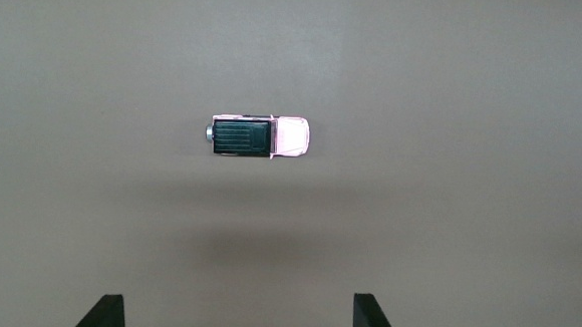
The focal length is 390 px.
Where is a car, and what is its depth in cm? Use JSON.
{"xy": [251, 135], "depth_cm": 47.7}
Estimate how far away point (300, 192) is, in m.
0.536
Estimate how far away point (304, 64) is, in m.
0.516
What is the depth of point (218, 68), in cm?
51.8
